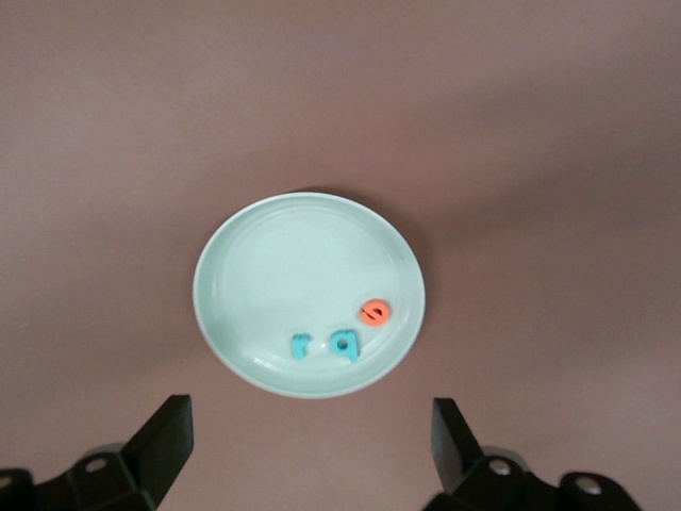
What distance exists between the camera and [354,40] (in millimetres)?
300

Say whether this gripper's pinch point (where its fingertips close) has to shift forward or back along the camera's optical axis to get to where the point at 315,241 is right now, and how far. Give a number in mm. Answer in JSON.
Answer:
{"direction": "forward", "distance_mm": 192}

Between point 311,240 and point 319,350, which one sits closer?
point 311,240

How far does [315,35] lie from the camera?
0.299 meters

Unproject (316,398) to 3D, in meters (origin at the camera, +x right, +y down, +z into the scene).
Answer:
(-0.026, 0.136, 0.395)

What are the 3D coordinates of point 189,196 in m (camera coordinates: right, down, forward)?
(-0.129, -0.051, 0.345)

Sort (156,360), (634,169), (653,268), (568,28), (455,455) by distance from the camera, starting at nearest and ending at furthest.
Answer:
(455,455) < (568,28) < (634,169) < (653,268) < (156,360)

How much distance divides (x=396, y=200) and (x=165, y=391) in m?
0.306

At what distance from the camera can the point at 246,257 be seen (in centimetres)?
35.9

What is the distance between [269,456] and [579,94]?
459 millimetres

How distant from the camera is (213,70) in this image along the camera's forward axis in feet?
1.012

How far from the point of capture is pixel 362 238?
35.3 cm

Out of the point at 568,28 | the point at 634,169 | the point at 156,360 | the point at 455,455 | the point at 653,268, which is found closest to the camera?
the point at 455,455

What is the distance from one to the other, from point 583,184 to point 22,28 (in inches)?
17.60

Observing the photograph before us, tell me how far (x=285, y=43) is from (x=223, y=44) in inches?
1.80

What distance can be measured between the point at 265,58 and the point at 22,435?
477 mm

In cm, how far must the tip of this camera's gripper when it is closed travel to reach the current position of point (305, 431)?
30.9

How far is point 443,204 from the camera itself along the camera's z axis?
34.6cm

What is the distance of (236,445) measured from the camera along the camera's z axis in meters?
0.453

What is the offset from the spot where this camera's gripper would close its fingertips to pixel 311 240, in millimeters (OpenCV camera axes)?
(-17, -74, 191)

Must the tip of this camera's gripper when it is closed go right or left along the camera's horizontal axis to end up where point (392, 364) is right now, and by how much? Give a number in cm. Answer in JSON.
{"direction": "right", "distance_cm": 5.6}

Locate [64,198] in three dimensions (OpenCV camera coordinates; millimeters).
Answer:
(-237, -50, 347)

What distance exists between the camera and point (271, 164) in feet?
1.098

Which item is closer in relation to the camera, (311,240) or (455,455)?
(455,455)

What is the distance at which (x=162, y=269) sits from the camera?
37.2 cm

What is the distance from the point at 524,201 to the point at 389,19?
0.178 metres

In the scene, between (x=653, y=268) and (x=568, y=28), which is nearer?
(x=568, y=28)
